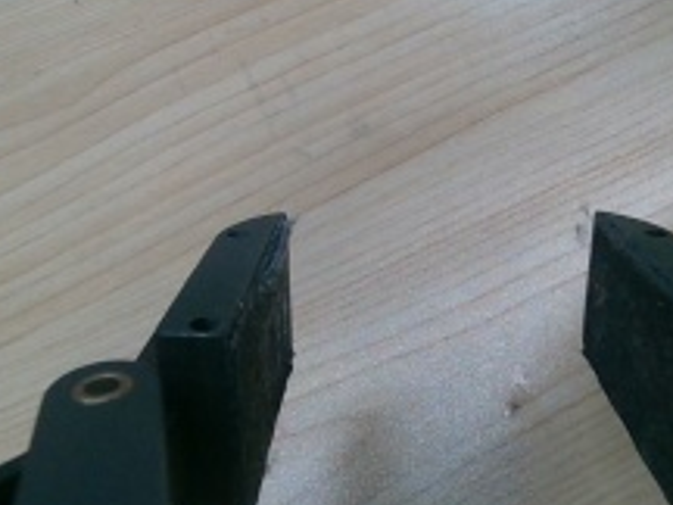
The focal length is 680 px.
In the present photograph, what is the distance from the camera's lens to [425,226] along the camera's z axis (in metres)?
0.161

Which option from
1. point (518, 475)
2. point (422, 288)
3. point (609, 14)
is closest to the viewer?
point (518, 475)

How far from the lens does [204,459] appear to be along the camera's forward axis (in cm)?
7.9

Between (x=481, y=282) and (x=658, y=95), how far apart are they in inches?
2.71

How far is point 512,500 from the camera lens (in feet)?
0.425

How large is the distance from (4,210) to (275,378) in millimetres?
125

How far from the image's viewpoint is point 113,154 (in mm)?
189

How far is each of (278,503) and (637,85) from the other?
13.2 cm

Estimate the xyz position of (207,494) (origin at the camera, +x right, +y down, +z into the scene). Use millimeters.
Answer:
(-15, 28, 80)

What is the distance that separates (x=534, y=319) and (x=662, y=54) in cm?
8.3

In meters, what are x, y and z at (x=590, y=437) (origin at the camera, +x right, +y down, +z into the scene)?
(0.050, 0.036, 0.132)

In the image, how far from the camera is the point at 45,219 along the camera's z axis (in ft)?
0.599

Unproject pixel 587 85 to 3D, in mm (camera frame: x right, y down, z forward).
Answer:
(65, -43, 171)

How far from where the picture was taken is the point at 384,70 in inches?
7.32

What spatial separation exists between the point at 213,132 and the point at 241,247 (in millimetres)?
98

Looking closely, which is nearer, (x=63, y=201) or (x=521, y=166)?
(x=521, y=166)

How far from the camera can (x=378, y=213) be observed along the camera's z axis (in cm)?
16.5

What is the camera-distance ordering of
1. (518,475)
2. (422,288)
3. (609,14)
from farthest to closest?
(609,14) → (422,288) → (518,475)

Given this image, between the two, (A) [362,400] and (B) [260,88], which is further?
(B) [260,88]

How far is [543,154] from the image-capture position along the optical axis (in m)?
0.164

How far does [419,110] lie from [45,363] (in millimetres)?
111

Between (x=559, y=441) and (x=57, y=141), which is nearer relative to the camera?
(x=559, y=441)

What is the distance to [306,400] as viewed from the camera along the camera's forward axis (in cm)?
14.6
